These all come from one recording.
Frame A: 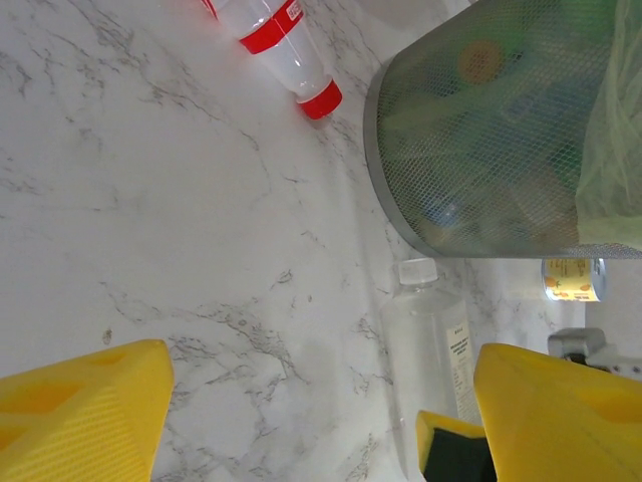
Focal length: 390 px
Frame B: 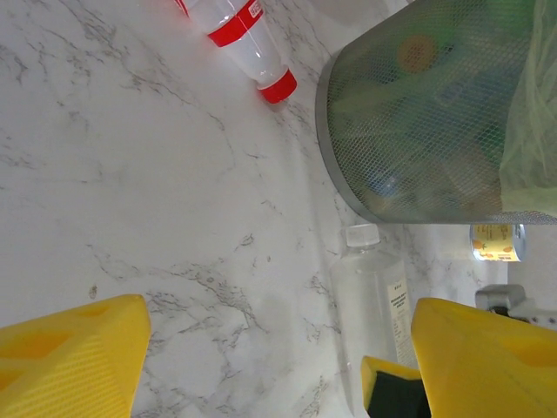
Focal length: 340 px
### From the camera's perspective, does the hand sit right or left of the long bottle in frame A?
left

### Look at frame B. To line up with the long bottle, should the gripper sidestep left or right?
right

